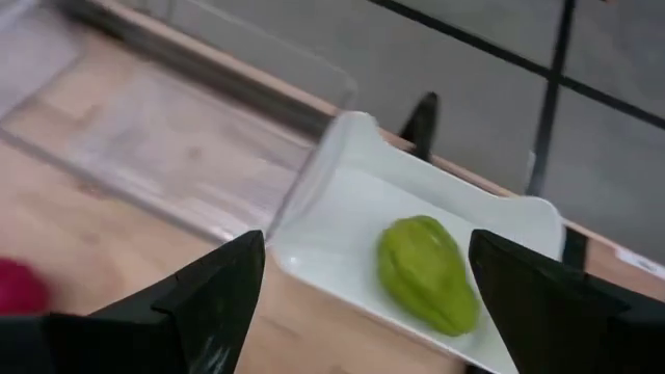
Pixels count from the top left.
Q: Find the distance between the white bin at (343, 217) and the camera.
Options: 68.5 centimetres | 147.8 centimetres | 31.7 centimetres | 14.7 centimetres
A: 31.7 centimetres
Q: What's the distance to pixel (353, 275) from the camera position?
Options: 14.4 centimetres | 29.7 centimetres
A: 29.7 centimetres
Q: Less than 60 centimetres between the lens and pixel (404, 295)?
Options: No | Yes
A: Yes
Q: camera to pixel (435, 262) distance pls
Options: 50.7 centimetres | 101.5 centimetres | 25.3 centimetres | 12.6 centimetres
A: 25.3 centimetres
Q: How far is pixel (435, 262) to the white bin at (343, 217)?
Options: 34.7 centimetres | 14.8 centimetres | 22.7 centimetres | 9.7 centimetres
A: 9.7 centimetres
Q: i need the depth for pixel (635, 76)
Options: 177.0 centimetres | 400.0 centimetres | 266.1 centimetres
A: 177.0 centimetres
